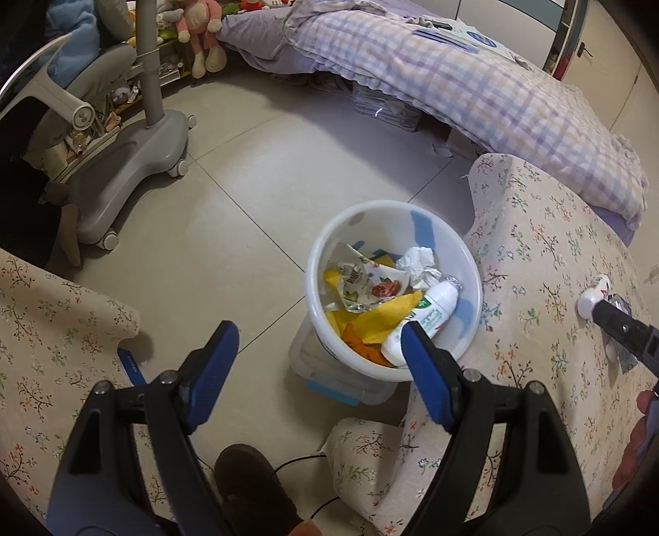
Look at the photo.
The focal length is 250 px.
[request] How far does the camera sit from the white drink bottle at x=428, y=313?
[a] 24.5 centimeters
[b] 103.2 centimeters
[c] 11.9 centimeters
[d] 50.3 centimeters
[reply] a
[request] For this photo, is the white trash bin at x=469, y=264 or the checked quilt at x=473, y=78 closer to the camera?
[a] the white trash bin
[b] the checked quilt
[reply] a
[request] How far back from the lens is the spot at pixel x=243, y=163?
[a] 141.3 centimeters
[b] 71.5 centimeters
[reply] b
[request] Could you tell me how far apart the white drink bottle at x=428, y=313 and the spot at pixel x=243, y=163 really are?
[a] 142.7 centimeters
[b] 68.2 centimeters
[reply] b
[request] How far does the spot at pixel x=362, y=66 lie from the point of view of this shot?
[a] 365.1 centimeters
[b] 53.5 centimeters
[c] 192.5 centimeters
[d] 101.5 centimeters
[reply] b
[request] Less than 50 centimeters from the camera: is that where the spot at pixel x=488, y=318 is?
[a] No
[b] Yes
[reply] b
